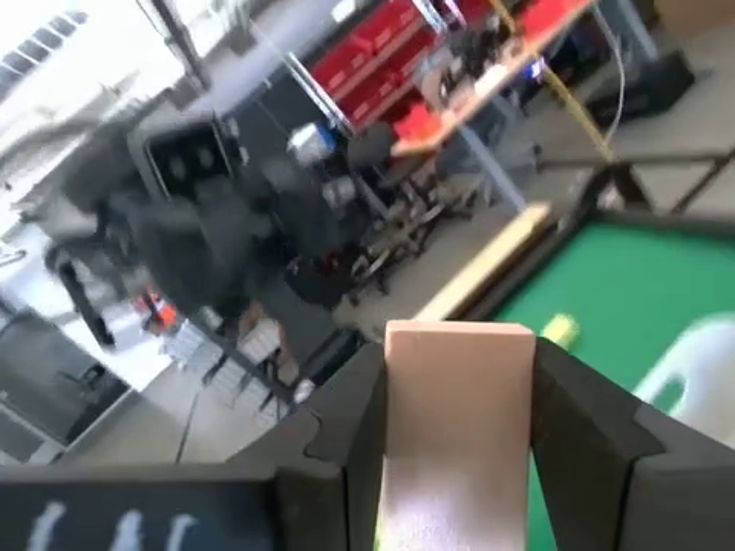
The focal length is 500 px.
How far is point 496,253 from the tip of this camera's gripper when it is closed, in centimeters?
66.0

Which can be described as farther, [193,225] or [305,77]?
[305,77]

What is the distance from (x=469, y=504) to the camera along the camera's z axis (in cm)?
9.9

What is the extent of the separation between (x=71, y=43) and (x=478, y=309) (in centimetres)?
374.3

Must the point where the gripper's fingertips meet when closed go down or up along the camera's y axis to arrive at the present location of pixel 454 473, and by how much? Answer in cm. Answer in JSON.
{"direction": "down", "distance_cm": 2.0}

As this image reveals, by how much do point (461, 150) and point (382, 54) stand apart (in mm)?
1288

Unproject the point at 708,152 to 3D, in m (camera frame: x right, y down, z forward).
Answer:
(1.458, -0.528, 2.038)

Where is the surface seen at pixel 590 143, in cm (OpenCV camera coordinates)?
(136.0, -80.7, 296.2)

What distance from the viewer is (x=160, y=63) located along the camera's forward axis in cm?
393.7

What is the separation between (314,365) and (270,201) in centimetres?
30.1

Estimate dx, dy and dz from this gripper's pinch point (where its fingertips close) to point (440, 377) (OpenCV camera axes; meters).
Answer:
(-0.003, 0.000, -0.010)

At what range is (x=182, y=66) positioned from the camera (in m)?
4.060

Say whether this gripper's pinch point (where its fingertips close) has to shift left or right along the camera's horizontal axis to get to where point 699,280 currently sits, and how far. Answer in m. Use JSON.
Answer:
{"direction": "right", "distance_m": 0.284}

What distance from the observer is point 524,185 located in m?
3.196

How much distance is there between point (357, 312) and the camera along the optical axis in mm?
3524

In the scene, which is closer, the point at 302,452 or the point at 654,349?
the point at 302,452

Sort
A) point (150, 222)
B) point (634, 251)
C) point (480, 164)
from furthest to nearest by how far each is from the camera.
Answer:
point (480, 164) > point (634, 251) > point (150, 222)

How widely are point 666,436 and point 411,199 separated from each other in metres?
3.759

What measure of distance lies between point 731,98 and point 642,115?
538 mm

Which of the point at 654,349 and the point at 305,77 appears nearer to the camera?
the point at 654,349

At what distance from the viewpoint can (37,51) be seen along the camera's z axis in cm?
328.6

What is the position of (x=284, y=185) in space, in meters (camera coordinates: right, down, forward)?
(-0.047, -0.051, 0.287)

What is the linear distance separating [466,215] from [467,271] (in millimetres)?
2805

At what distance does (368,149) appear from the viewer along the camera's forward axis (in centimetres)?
349.6

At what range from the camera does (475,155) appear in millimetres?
2682

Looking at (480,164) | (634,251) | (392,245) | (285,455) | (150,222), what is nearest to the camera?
(285,455)

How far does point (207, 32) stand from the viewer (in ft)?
13.448
